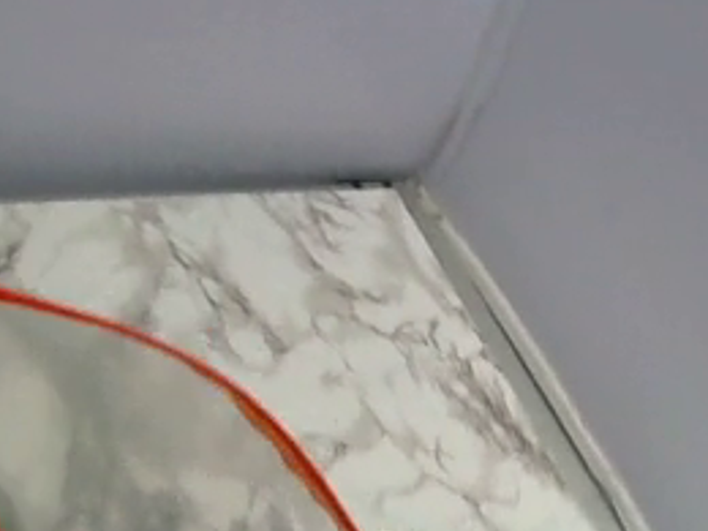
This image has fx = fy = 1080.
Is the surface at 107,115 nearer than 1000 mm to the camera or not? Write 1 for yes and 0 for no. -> 1
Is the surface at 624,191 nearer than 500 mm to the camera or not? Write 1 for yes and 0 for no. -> 0
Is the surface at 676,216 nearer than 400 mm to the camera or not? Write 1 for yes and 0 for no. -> 0
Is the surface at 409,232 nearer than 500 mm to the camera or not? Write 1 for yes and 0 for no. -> 0
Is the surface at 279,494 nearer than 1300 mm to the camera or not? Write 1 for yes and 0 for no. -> 1
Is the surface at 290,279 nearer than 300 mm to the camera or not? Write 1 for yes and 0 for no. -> 0
